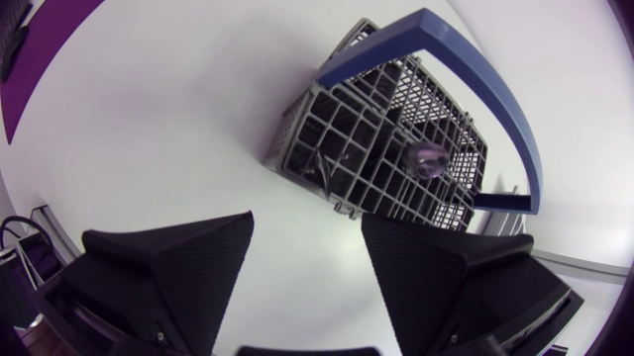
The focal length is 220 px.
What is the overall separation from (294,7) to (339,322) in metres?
0.475

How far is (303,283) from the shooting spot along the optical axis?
265 mm

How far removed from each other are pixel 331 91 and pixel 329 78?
0.037 ft

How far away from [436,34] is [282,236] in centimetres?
24.9

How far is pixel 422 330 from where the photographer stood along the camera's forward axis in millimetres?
51

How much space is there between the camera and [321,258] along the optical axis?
0.272 meters

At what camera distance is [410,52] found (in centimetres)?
7.9

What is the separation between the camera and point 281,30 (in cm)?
25.7

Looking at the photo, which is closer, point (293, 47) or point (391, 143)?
point (391, 143)

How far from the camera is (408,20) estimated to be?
0.073m

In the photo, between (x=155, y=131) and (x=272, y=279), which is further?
(x=272, y=279)

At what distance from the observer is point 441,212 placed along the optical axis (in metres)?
0.187

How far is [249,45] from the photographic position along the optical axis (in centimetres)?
24.4

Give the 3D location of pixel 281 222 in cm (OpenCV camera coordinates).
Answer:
(-3.0, 7.2, 25.7)

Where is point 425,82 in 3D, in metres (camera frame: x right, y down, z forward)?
(0.108, -0.072, 0.176)

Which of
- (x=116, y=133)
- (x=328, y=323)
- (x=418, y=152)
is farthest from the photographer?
(x=328, y=323)

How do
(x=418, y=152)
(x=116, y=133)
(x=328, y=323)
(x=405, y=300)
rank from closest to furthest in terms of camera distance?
(x=405, y=300) → (x=418, y=152) → (x=116, y=133) → (x=328, y=323)

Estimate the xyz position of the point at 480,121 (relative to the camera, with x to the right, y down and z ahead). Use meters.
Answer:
(0.395, -0.092, 0.395)

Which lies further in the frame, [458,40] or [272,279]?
[272,279]

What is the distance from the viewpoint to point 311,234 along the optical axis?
26.8cm

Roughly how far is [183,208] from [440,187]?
0.878 ft

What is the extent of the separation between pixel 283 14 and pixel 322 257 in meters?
0.330

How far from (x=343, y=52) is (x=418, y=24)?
0.062 meters
